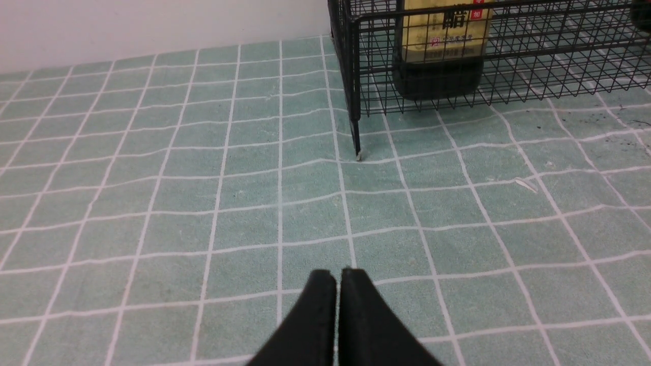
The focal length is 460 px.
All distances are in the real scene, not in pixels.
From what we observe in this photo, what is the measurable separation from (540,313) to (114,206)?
0.303 meters

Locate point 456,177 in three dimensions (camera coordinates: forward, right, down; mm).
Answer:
(356, 100, -9)

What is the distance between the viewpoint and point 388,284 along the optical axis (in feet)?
0.921

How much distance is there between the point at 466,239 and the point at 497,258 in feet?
0.076

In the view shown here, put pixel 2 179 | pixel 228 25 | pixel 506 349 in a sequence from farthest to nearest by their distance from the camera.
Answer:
pixel 228 25 > pixel 2 179 > pixel 506 349

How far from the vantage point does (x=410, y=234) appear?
311 millimetres

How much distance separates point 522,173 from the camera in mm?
359

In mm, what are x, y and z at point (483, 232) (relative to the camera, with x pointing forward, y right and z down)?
(310, 105, 30)

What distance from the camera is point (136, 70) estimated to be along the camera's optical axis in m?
0.515

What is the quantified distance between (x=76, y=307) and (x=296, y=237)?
142 mm

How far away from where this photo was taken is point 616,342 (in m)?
0.246

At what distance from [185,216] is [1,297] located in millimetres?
123

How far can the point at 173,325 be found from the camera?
26.9cm

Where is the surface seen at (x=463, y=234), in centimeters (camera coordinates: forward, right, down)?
(30.9, 9.1, 3.1)

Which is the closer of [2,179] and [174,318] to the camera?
[174,318]

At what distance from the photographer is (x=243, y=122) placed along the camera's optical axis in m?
0.427

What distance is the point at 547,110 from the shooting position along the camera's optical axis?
425mm

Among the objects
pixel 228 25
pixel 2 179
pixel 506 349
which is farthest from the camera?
pixel 228 25

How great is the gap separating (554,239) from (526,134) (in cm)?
12.3

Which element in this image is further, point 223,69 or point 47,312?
point 223,69

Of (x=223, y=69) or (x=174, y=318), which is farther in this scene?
(x=223, y=69)

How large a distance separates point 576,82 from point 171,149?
1.283 ft

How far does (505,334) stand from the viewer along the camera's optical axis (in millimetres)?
253
